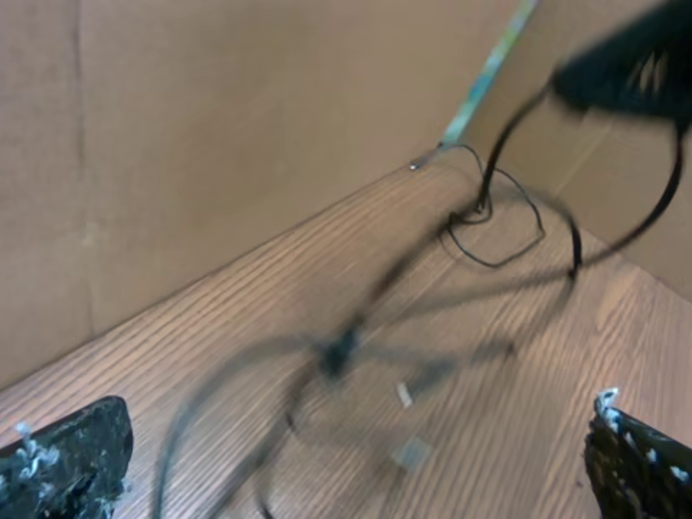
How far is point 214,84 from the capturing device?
12.93 inches

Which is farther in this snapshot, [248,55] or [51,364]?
[51,364]

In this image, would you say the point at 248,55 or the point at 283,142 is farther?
the point at 283,142

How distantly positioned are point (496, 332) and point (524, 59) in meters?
0.498

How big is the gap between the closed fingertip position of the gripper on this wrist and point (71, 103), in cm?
25.0

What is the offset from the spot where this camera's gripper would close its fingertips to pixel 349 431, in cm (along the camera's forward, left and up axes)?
(31.8, -0.1, -11.8)

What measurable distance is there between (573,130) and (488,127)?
0.498ft

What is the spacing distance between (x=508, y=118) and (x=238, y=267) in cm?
59.3

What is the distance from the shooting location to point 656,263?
790 mm

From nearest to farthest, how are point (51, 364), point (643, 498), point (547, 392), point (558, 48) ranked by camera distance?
1. point (643, 498)
2. point (51, 364)
3. point (547, 392)
4. point (558, 48)

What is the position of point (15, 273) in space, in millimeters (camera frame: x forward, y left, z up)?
(296, 205, -8)

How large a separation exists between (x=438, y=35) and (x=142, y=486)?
21.61 inches

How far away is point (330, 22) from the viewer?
1.261 feet

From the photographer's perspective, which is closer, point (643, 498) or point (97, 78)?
point (643, 498)

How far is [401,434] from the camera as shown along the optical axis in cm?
42.7

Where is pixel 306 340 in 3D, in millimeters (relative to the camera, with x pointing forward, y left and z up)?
(467, 39, -81)

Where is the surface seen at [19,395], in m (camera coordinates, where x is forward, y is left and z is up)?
(0.350, 0.239, -0.100)

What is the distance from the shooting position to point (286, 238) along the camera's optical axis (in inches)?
22.07

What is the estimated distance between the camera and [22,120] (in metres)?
0.241

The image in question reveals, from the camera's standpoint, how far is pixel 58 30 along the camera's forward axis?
8.95 inches

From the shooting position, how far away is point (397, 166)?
0.752m

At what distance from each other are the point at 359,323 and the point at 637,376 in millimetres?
386

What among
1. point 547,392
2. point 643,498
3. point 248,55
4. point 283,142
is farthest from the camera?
point 547,392

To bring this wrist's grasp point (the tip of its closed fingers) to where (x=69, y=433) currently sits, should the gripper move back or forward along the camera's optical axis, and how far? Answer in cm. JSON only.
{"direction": "back", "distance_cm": 1.8}

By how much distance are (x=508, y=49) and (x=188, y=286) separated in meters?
0.667

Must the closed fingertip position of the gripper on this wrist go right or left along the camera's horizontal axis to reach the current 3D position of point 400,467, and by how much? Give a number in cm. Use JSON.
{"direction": "right", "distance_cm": 4.4}

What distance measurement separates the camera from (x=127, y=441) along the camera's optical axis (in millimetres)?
97
